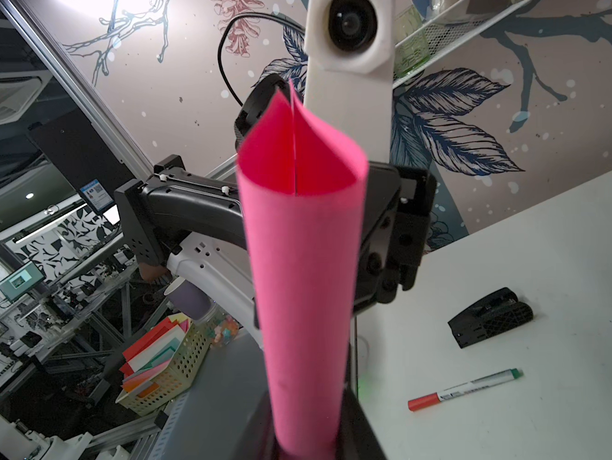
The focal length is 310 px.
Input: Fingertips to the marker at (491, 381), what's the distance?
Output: Roughly 0.40 m.
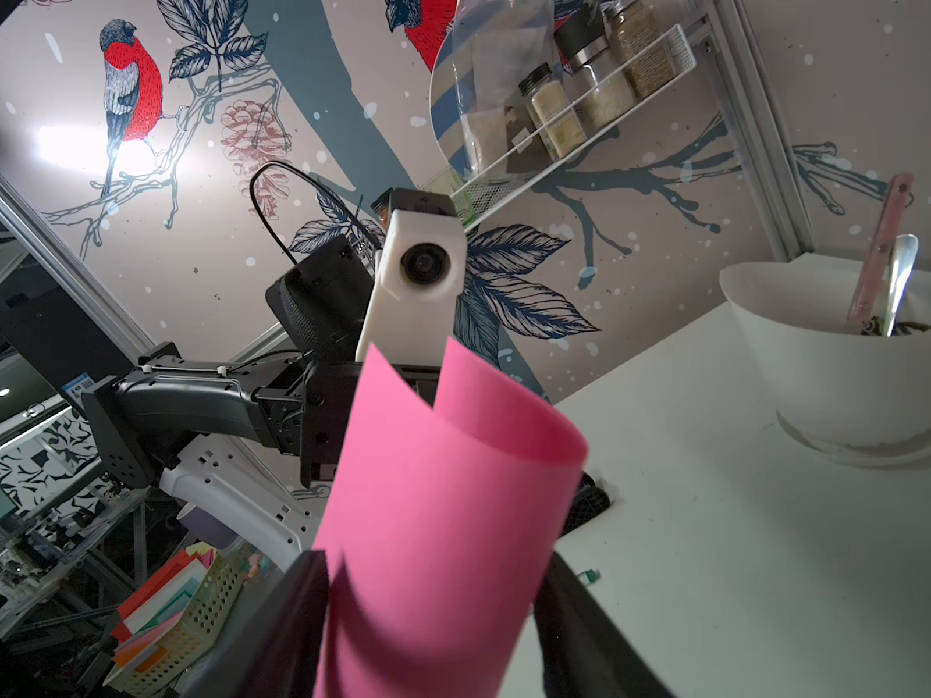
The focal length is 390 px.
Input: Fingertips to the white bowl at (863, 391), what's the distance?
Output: Roughly 0.39 m.
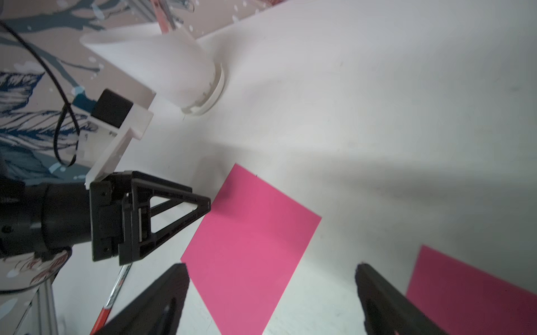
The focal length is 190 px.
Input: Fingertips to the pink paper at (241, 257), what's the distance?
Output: Roughly 0.13 m.
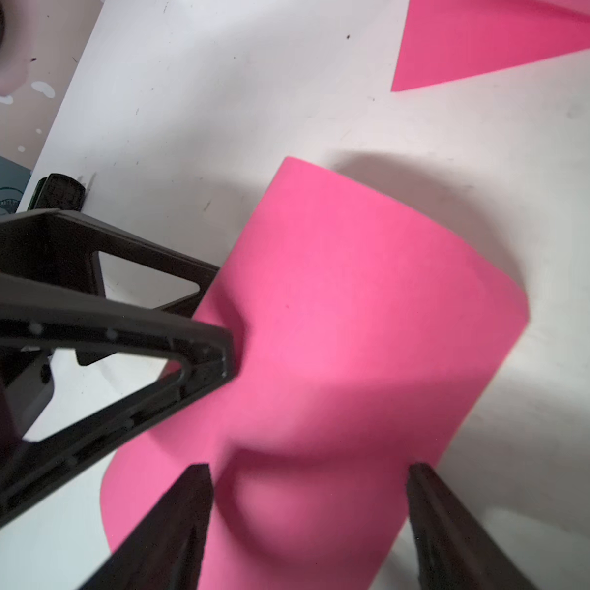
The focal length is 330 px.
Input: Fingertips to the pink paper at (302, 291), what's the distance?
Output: Roughly 0.05 m.
